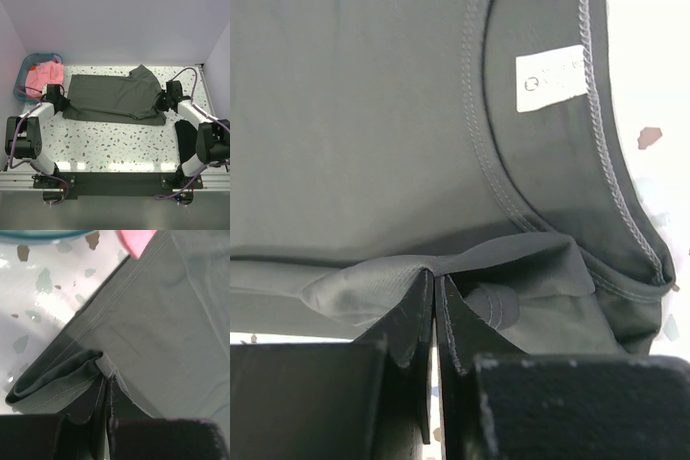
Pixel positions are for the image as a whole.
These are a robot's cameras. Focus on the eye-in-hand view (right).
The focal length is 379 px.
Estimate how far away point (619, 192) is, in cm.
17.8
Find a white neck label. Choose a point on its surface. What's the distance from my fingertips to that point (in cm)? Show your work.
Where the fingertips would meet: at (434, 281), depth ≈ 14.9 cm
White neck label: at (552, 78), depth ≈ 17.5 cm
Ahead = object depth − fingertip depth = 17.5 − 14.9 = 2.6 cm
Right of the fingertips ≈ 5.5 cm
Down from the fingertips ≈ -9.1 cm
Total distance = √(ahead² + right² + down²) = √(2.6² + 5.5² + (-9.1)²) = 10.9 cm
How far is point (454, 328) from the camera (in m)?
0.088
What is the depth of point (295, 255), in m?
0.289
